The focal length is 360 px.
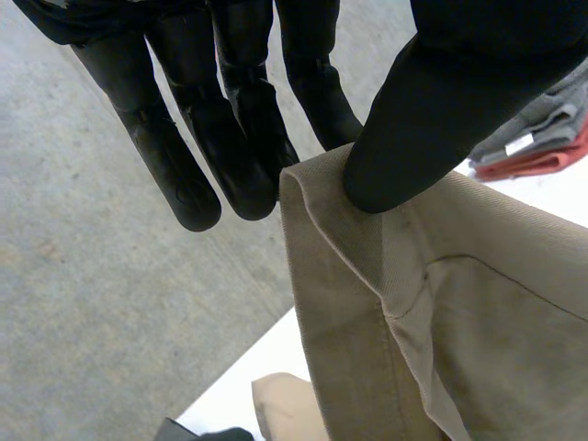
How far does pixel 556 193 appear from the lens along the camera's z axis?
0.544 metres

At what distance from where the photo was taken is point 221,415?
0.618 meters

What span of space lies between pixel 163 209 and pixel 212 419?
16.03 inches

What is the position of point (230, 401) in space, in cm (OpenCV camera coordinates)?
(-11.5, 31.8, 63.9)

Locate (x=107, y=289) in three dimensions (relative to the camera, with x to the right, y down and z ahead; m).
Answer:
(-0.357, 0.126, 0.684)

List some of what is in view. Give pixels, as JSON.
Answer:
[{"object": "cloth", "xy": [441, 322]}]

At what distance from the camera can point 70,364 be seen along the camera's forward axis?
653 millimetres

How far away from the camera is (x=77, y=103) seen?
68.2cm

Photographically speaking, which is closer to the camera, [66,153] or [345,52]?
[66,153]

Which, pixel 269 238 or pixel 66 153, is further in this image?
pixel 269 238

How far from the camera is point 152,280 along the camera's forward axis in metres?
0.716

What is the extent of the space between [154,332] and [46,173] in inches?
14.18

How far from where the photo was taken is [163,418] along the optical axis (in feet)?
2.324

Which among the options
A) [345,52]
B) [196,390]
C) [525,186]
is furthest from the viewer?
[345,52]

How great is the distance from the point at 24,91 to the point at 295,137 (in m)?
0.537

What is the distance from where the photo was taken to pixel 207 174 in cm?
77.5

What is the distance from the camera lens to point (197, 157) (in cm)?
77.1

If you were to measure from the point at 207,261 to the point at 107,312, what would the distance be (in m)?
0.210
